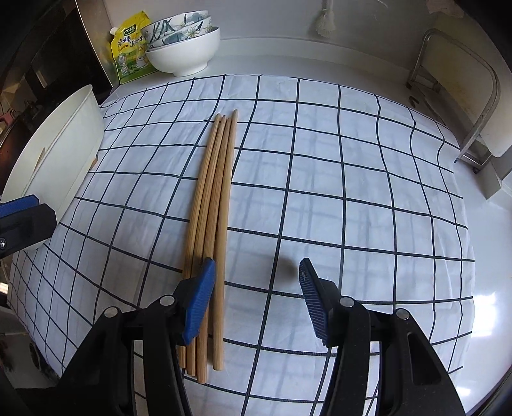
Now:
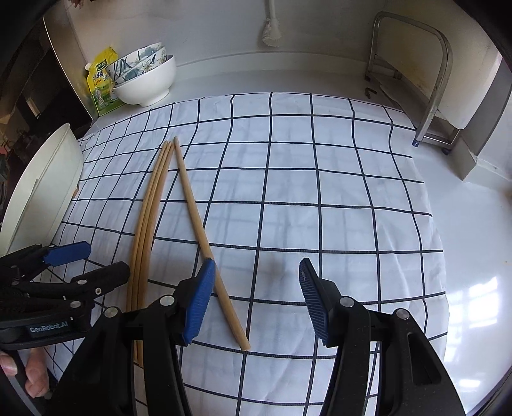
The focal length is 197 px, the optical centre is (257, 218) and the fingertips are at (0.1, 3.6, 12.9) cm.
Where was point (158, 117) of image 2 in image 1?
[205, 87]
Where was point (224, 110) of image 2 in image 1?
[289, 92]
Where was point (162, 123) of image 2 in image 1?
[211, 94]
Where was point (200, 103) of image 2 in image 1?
[260, 79]
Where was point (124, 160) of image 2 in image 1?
[161, 130]
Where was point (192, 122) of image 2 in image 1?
[250, 98]
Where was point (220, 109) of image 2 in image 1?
[284, 90]
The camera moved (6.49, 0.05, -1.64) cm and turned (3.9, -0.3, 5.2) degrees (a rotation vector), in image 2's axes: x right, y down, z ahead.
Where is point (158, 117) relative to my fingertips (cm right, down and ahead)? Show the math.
Match in image 1: (205, 87)
Lens distortion: too large to triangulate
Depth ≈ 23.8 cm
Right of the camera ≈ -14.6 cm
Down from the camera ≈ -15.0 cm
Offset = (right, down, depth) - fingertips = (-14.6, -15.0, 23.8) - (0.1, 3.6, 12.9) = (-14.7, -18.6, 10.9) cm
Would closing now pinch that exact spot? no
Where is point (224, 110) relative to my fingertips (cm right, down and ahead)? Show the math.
Match in image 1: (289, 92)
Lens distortion: too large to triangulate
Depth ≈ 21.5 cm
Right of the camera ≈ -4.0 cm
Down from the camera ≈ -13.4 cm
Offset = (right, down, depth) - fingertips = (-4.0, -13.4, 21.5) - (0.1, 3.6, 12.9) = (-4.1, -17.0, 8.6) cm
Would closing now pinch that exact spot? no
